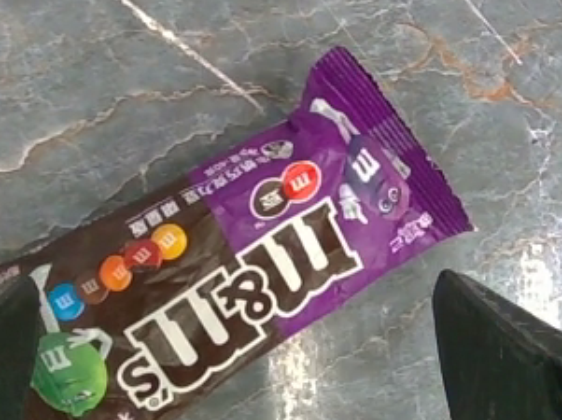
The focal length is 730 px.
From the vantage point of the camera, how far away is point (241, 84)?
0.214 m

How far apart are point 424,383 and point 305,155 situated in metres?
0.081

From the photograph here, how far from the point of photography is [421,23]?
0.232 meters

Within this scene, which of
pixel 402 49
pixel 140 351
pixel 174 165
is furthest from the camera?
pixel 402 49

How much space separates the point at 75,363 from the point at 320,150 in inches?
3.24

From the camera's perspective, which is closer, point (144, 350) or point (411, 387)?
point (144, 350)

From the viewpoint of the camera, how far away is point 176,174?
20.6 cm

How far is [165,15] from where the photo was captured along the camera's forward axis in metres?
0.210

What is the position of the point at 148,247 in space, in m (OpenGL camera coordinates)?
(-0.033, -0.009, -0.181)

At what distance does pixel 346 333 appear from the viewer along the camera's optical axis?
0.216 metres

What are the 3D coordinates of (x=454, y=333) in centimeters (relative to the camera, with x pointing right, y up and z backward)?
(3.2, -2.3, -13.6)

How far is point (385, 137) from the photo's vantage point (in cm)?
20.5

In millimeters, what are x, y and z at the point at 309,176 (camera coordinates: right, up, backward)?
(7, 9, -191)

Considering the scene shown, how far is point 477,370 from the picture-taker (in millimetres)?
124

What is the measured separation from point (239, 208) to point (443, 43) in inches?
3.68

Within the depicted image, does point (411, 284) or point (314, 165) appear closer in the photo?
point (314, 165)

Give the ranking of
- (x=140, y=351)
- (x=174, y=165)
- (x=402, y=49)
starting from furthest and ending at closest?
(x=402, y=49), (x=174, y=165), (x=140, y=351)

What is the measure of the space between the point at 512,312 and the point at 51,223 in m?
0.125

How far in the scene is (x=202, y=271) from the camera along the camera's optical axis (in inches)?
7.34

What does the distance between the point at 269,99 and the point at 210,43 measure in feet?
0.078

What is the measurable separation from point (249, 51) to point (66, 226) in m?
0.073

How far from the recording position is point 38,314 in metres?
0.148
